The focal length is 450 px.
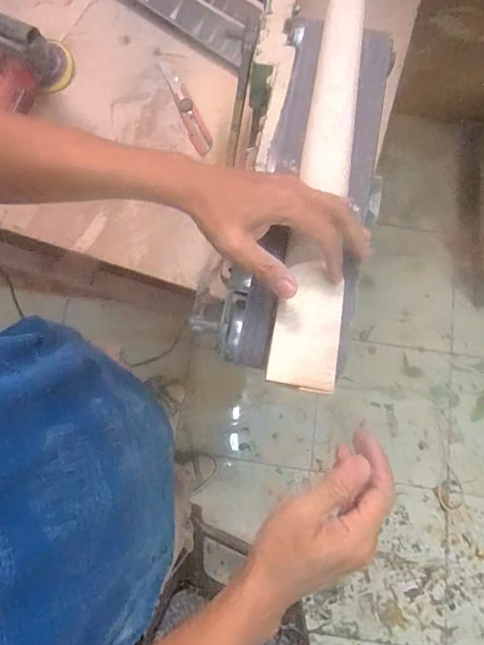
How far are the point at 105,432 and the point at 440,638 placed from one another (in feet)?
4.309

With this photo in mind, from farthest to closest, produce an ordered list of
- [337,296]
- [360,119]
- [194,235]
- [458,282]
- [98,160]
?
[458,282] > [194,235] > [360,119] > [337,296] > [98,160]

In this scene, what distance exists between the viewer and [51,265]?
1.166 metres

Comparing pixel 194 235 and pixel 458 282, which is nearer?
pixel 194 235

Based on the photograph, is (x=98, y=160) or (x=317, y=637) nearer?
(x=98, y=160)

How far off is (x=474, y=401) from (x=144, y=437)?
1.237 meters

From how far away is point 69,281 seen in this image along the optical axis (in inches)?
47.74

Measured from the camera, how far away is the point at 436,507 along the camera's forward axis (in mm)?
1338

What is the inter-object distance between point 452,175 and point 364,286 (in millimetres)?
540

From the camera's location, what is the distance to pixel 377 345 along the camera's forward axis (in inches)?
56.33

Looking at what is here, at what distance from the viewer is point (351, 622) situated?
127.1cm

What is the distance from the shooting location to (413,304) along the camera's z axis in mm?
1455

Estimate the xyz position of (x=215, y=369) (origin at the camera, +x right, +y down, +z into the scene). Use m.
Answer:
(-0.081, 0.131, 1.365)

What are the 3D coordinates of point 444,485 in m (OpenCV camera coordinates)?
(0.571, 0.454, 1.347)

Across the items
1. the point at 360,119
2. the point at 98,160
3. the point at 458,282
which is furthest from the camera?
the point at 458,282

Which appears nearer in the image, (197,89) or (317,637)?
(197,89)

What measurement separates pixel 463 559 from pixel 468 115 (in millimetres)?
1343

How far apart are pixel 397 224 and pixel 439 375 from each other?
1.623 feet

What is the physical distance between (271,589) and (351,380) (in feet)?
3.544

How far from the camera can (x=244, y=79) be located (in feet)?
1.741

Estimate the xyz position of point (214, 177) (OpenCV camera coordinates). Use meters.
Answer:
(-0.024, -0.123, 0.371)

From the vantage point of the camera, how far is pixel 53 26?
0.781 meters

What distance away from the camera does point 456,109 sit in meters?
1.480
